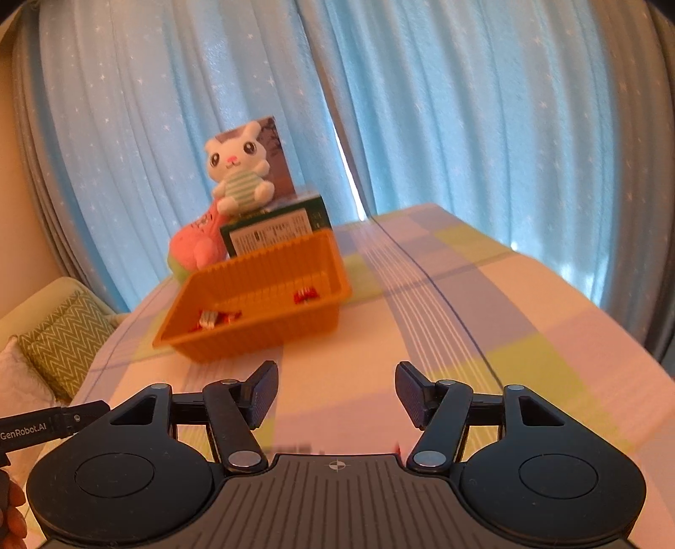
Looking through the camera, point column 114, row 321 is about 114.8 cm away.
Out of point column 240, row 265 and point column 349, row 335, closest to the camera is point column 349, row 335.
Between point column 365, row 75 and point column 192, row 195, the lens is nearest to point column 365, row 75.
